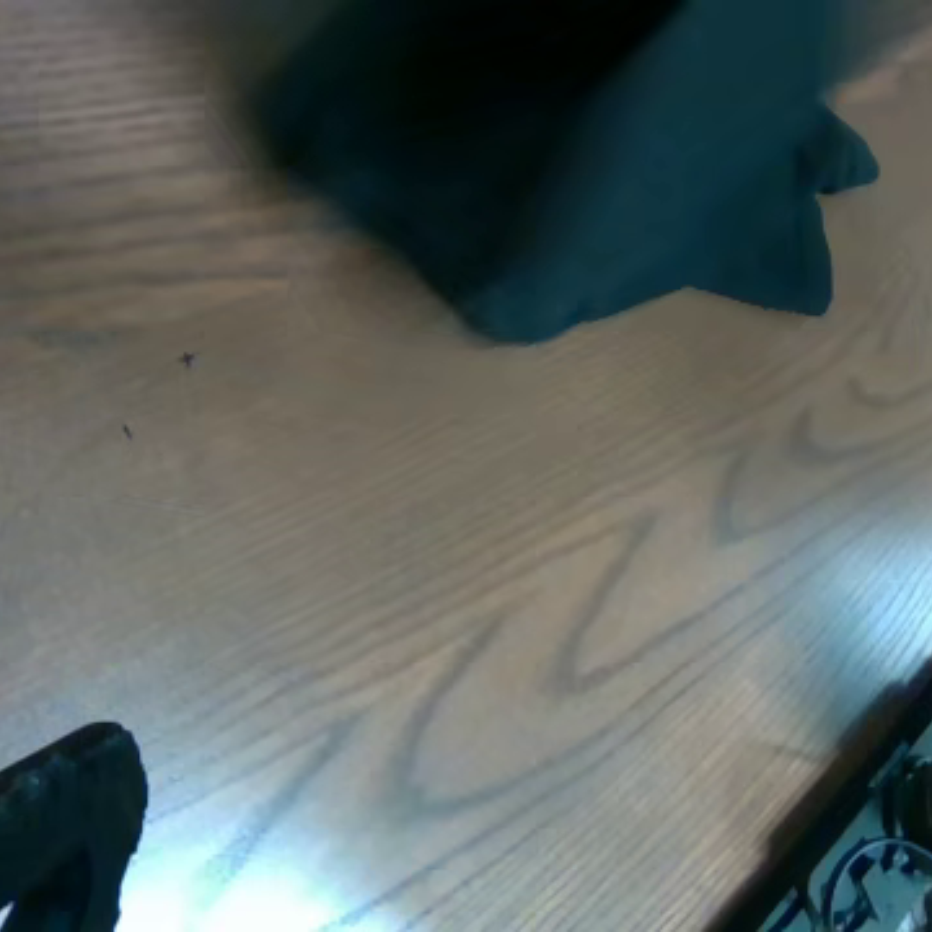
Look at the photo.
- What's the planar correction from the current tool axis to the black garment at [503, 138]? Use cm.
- Left 2.1 centimetres, up 3.2 centimetres
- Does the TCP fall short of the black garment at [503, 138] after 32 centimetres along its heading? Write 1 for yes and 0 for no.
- 1
